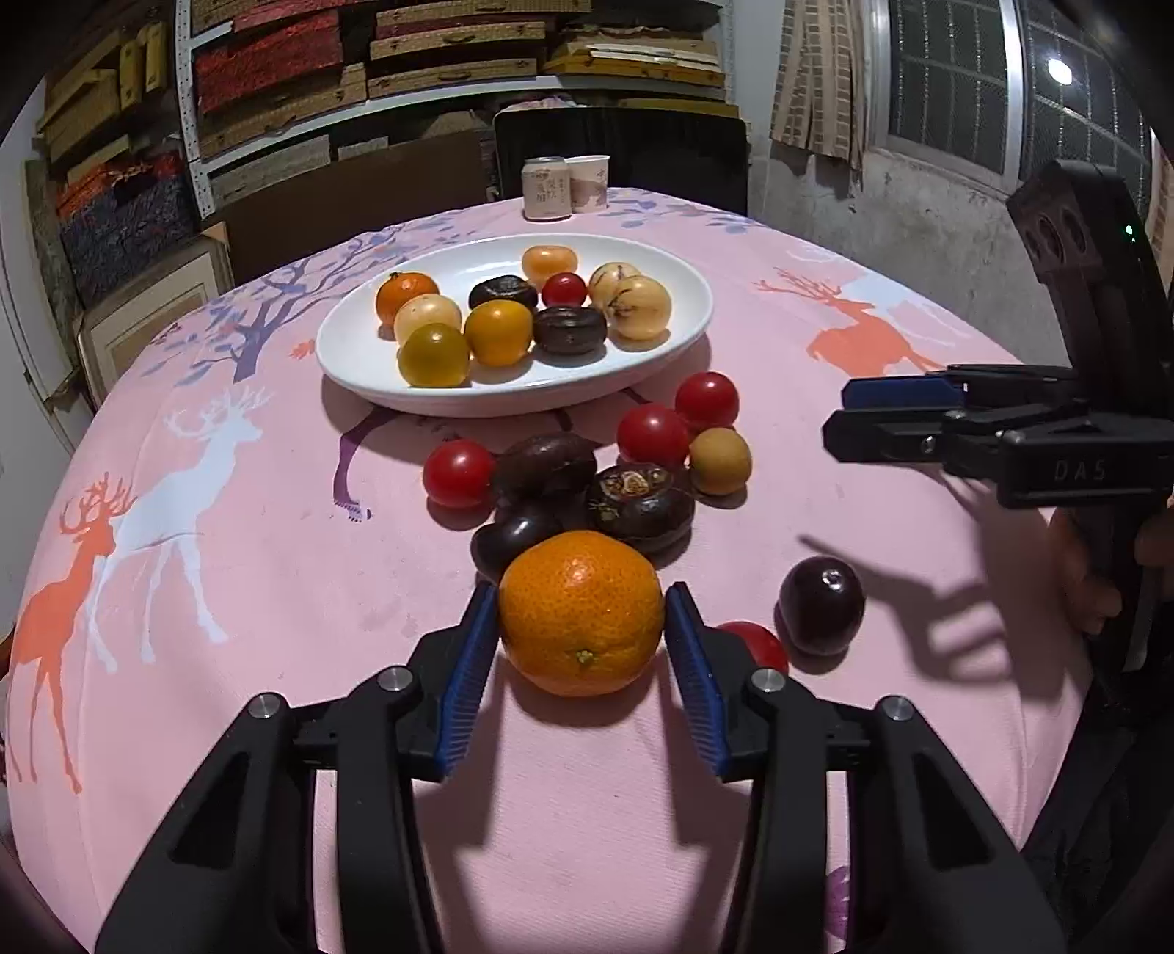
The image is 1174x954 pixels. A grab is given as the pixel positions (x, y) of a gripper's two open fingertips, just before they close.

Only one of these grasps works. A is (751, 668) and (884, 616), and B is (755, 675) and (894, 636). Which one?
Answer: A

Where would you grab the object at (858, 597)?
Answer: [[722, 650], [883, 586]]

